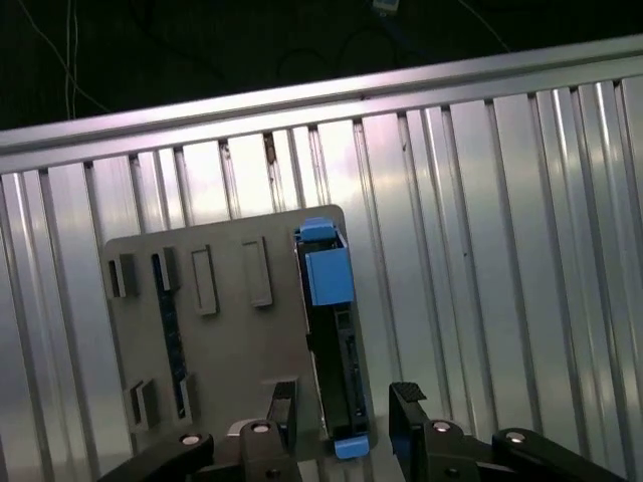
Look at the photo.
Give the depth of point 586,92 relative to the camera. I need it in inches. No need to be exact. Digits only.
14
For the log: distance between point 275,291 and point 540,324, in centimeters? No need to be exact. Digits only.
24
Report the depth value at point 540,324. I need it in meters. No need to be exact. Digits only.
0.36
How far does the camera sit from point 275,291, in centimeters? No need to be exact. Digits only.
34
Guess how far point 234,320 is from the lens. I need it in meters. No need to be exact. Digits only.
0.34
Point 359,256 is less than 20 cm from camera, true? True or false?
false
